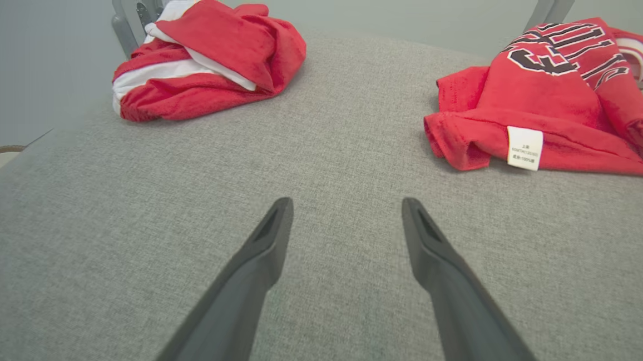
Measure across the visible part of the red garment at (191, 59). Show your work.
Physical span ≈ 15.3 cm
Endpoints: (122, 63), (305, 53)
Span in pixels = √((305 - 122)² + (63 - 53)²) = 183 px
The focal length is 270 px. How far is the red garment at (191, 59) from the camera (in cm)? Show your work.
Distance from the camera = focal length × physical span / span in pixels = 270 × 15.3 / 183 = 22.6 cm
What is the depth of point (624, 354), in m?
0.131
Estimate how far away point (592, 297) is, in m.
0.147
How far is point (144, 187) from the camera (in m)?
0.177
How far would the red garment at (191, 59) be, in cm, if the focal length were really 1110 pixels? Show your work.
Distance from the camera = focal length × physical span / span in pixels = 1110 × 15.3 / 183 = 92.8 cm
